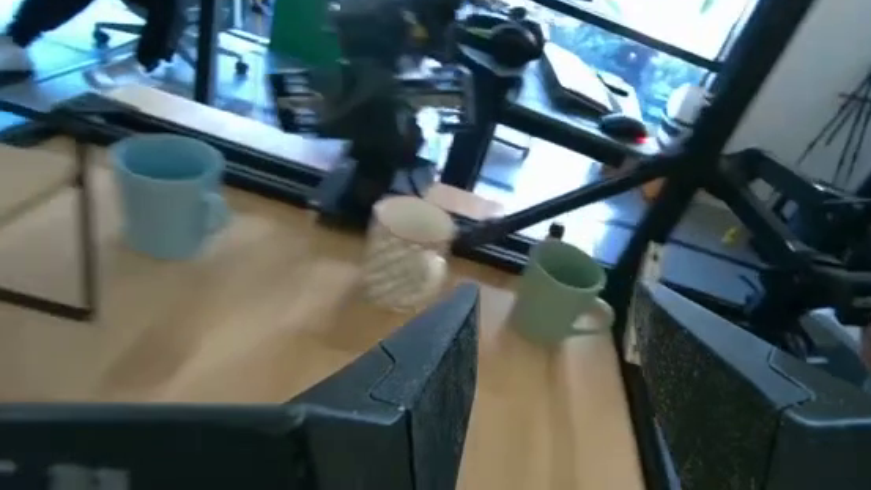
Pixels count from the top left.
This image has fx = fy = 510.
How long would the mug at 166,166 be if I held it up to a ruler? 12.7 centimeters.
